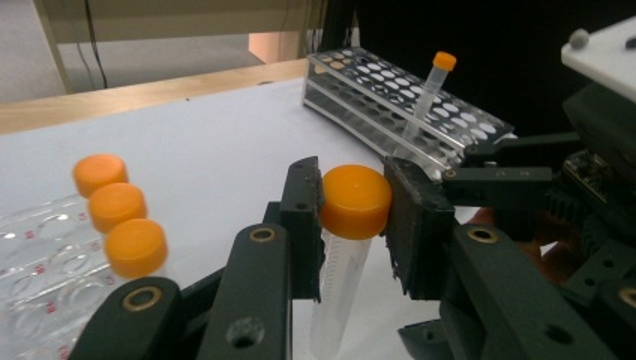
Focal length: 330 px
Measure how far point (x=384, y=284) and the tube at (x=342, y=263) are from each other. approximately 17.3 cm
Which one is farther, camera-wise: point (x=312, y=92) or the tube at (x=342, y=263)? point (x=312, y=92)
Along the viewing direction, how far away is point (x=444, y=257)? approximately 7.8 cm
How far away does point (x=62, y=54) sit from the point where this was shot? approximately 126.7 cm
